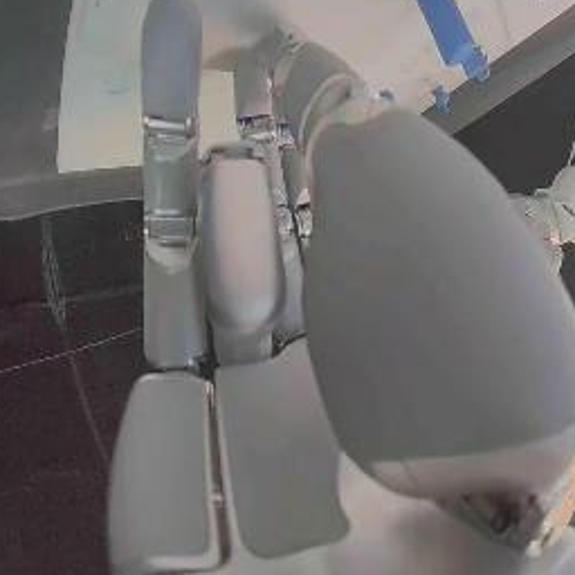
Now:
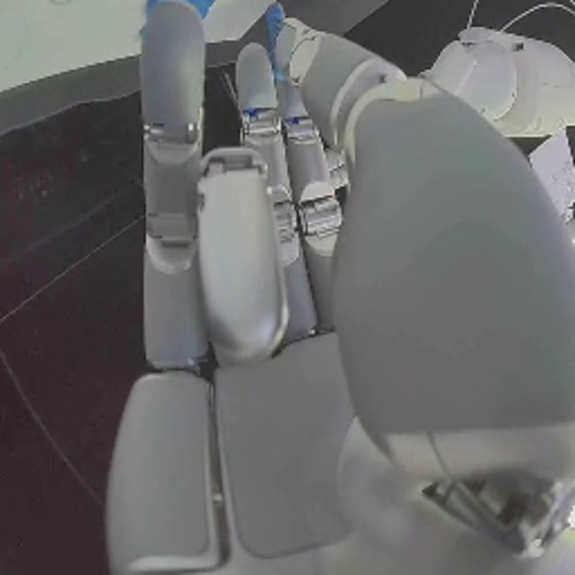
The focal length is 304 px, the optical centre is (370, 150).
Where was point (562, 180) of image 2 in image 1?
out of view
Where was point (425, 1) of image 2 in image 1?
[523, 114]
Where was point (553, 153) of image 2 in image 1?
out of view
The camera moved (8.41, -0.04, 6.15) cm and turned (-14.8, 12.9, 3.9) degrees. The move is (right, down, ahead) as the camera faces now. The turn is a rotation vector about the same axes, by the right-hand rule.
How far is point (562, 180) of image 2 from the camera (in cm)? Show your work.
Same point in image 1: out of view, so can't triangulate
Depth by eye ≈ 115.3 cm
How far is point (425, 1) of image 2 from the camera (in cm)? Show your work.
Same point in image 1: (523, 114)
Lens distortion: too large to triangulate
Depth by eye ≈ 71.1 cm
